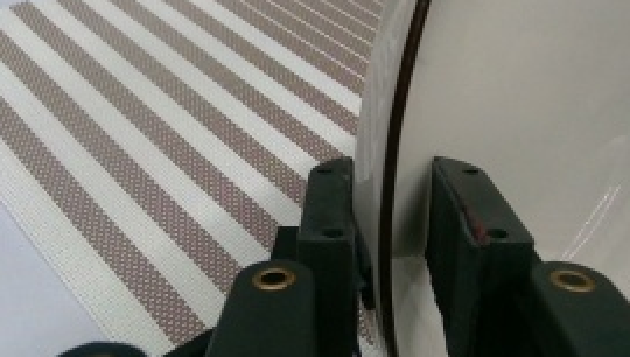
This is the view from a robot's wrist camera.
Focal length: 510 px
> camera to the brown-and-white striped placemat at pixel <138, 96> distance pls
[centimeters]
24.4
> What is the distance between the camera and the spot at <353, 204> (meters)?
0.093
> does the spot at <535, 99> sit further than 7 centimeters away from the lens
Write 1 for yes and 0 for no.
1
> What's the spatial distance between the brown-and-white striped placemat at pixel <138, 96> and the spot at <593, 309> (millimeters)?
224
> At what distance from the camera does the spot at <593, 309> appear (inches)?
2.4
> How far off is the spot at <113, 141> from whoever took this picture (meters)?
0.225
